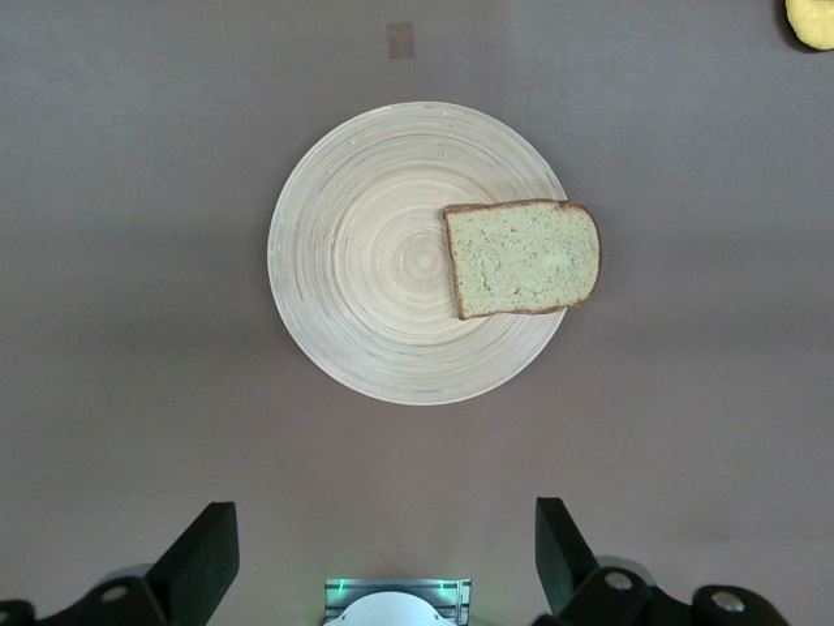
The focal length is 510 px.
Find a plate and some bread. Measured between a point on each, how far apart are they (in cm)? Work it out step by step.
Plate: pixel (379, 261), depth ≈ 52.5 cm
Bread: pixel (524, 256), depth ≈ 48.8 cm
Difference in the image plane ≈ 14.2 cm
Depth difference = 52.5 - 48.8 = 3.7 cm
Straight-line distance = √(difference in the image plane² + depth difference²) = √(14.2² + 3.7²) = 14.7 cm
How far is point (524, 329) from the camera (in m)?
0.528
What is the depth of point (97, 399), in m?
0.572
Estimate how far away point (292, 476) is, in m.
0.613
